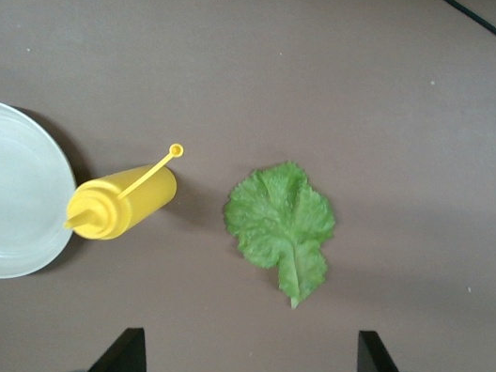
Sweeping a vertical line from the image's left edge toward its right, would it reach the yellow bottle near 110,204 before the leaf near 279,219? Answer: yes
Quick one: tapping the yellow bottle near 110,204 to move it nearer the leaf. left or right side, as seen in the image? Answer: left
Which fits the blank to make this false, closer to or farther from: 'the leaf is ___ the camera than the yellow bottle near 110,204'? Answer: closer to
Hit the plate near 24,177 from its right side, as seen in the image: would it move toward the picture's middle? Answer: no
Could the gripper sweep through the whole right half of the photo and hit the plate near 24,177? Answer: no
